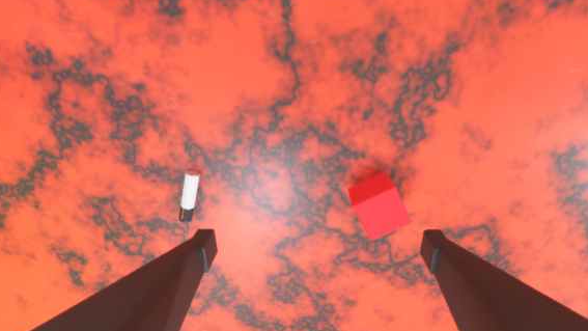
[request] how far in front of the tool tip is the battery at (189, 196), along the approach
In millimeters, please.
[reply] roughly 87 millimeters
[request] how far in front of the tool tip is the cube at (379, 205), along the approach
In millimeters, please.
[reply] roughly 63 millimeters
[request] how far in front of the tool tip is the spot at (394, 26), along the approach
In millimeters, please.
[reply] roughly 100 millimeters
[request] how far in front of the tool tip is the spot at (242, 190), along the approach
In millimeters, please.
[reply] roughly 97 millimeters
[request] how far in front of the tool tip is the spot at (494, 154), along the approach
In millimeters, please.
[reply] roughly 97 millimeters
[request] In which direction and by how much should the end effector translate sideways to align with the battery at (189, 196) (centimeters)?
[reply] left 10.4 centimeters
